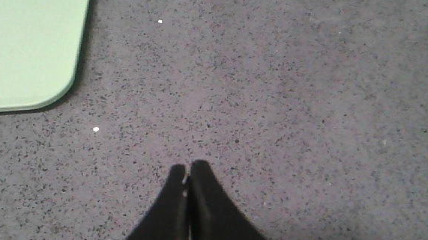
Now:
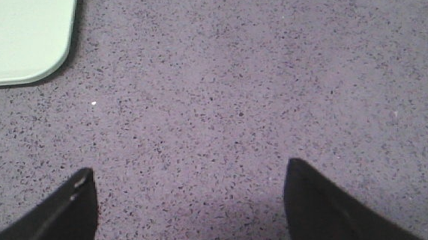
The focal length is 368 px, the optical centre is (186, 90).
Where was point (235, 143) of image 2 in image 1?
[231, 169]
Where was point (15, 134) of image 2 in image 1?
[19, 157]
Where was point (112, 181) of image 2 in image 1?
[112, 204]
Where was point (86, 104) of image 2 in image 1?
[89, 129]
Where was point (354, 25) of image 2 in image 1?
[344, 58]
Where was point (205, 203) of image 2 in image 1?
hidden
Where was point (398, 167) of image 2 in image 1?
[387, 193]
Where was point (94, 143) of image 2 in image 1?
[95, 167]
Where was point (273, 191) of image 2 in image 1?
[268, 216]
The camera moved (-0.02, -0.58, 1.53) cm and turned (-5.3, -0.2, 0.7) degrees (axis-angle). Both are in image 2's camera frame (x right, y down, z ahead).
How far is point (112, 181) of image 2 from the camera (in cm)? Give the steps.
In image 1: (112, 204)
Lens distortion: small
With the camera's turn undone = (112, 204) rotated by (5.3, 0.2, -0.7) degrees = (116, 168)
Parallax in y = 168 - 181 = -13 px
Pixels from centre = 168 - 90 = 78 px
Depth = (focal length * move down - pixels from centre * move ahead) / parallax = (368 * (-0.58) - 78 * 1.53) / (-13) = (-213.44 - 119.34) / (-13) = -332.78 / (-13) = 25.6 cm
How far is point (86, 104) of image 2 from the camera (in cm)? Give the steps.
In image 1: (89, 129)
Lens distortion: small
With the camera's turn undone = (89, 129) rotated by (5.3, 0.2, -0.7) degrees = (91, 96)
Parallax in y = 96 - 104 = -8 px, too small to triangulate
Depth ~ 29.6 cm
